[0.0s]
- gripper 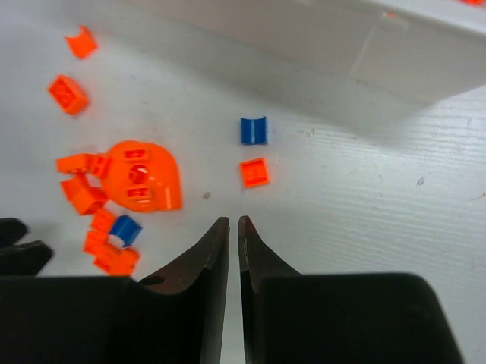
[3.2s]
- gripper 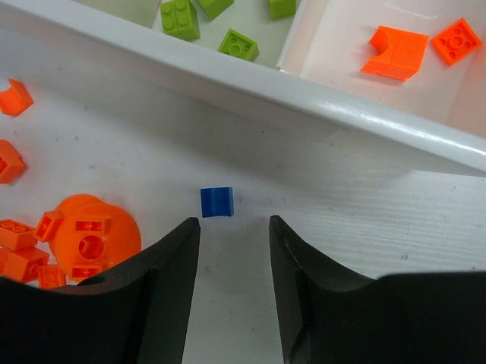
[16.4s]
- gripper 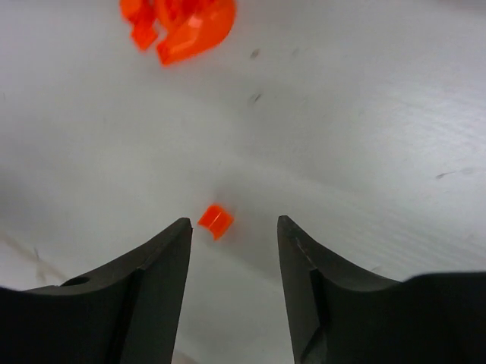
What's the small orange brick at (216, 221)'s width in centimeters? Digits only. 1.8
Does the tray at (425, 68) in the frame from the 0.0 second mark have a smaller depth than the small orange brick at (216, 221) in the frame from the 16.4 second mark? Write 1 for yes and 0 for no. 1
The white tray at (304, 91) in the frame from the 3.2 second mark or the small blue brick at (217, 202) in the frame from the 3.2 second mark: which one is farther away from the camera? small blue brick
